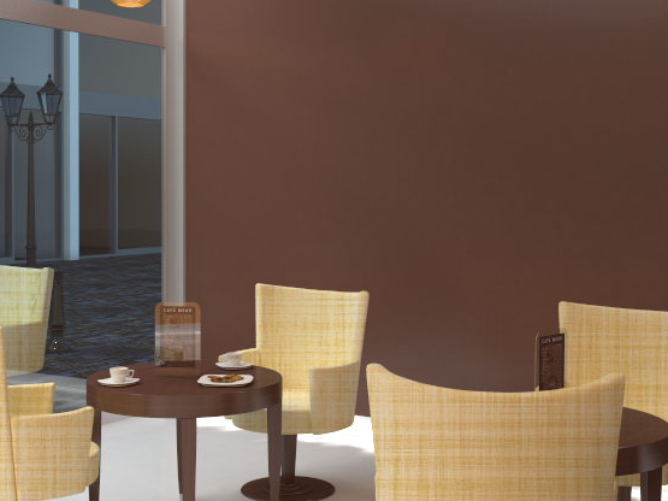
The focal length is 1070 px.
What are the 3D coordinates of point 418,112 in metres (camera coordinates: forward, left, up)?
(6.44, -0.51, 0.83)

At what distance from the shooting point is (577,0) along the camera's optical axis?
5.81m

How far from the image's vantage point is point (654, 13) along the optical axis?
5.53m

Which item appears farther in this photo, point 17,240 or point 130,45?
point 130,45

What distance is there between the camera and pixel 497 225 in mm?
6169

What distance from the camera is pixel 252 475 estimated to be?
18.8 ft

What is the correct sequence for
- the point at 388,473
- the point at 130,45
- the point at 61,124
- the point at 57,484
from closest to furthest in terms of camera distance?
the point at 388,473
the point at 57,484
the point at 61,124
the point at 130,45

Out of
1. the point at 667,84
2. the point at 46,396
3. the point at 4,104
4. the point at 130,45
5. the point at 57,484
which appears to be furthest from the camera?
the point at 130,45

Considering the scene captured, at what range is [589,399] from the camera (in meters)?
2.90

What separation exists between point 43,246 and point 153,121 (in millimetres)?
1295

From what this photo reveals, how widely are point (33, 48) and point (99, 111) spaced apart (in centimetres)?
66

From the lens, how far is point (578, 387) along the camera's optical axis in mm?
2904

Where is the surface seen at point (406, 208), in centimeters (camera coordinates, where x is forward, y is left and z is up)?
(652, -44, 25)

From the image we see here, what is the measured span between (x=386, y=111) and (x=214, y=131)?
4.41ft

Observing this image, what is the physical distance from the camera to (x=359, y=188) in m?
6.69

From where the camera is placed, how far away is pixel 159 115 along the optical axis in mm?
7281

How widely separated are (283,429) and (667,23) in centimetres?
284

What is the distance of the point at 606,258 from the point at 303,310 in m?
1.65

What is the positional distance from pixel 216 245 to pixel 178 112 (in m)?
0.96

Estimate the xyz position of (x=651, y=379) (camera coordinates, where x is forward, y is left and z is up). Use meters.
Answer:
(4.81, -1.42, -0.57)

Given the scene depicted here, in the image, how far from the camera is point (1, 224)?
241 inches

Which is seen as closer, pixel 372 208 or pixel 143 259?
pixel 372 208

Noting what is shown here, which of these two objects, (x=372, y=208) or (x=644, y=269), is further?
(x=372, y=208)
